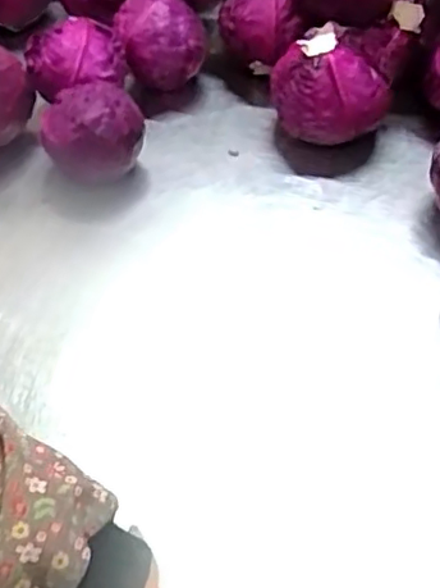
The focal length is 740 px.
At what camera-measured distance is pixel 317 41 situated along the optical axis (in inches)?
31.48

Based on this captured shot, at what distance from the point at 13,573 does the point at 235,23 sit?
0.700 m

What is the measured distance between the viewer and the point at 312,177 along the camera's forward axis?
861 mm

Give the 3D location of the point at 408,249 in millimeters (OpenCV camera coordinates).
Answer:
(205, -50, 798)

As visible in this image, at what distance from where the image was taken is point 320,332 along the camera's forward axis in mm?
797

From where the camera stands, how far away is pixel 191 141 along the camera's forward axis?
0.895 meters

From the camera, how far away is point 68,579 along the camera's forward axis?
0.386 metres

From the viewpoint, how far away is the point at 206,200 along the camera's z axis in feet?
2.748

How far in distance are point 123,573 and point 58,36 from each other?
0.616 metres

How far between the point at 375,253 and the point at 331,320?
0.089 metres

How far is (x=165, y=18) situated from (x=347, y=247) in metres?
0.352

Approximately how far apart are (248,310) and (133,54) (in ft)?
1.133

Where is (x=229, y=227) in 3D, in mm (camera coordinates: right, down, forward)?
(11, -77, 829)

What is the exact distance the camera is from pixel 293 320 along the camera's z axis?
803 millimetres

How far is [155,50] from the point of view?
86.8 centimetres

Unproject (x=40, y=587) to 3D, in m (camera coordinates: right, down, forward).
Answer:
(-0.090, 0.145, 0.384)

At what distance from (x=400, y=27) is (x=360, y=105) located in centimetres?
15.4

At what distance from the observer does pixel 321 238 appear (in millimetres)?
819
